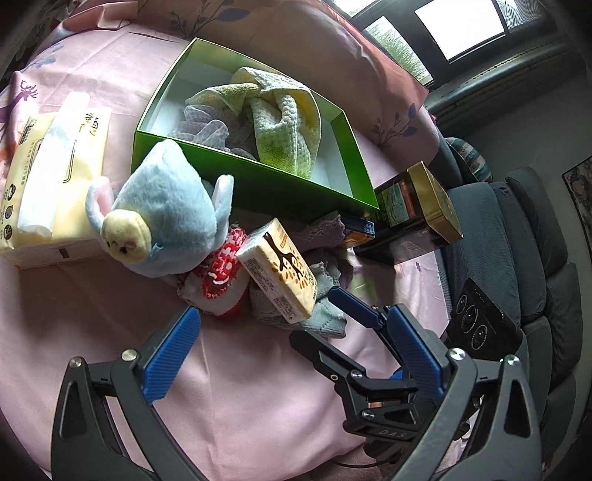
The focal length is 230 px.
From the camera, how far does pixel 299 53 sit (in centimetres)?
37.8

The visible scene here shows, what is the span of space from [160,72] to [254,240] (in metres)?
0.29

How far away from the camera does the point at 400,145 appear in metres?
0.62

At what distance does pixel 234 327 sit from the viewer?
6.85 inches

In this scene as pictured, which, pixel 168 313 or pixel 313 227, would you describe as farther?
pixel 313 227

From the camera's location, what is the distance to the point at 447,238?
0.29 metres

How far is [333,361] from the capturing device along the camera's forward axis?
0.12m

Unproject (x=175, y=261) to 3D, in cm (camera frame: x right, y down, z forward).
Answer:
(-6.1, 1.0, 10.2)

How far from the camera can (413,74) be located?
1.03 m

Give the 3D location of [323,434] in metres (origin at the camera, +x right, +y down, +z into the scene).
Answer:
(0.029, 0.205, 0.175)

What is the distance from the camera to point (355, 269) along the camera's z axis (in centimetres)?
30.6

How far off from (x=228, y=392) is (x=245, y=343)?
46mm

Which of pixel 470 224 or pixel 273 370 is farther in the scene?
pixel 470 224

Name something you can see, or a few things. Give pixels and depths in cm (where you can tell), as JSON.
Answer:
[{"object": "pink bed sheet", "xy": [241, 407], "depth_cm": 14.6}, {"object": "large tissue pack", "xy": [56, 185]}, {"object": "green towel", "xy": [285, 122], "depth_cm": 19.9}, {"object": "blue plush toy", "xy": [163, 207], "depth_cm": 8.7}, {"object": "green box", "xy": [259, 185], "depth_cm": 19.3}]

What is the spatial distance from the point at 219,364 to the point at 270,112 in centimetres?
24.2

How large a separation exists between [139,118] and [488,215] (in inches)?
43.54

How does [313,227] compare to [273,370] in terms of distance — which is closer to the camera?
[273,370]

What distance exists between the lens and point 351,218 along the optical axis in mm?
257
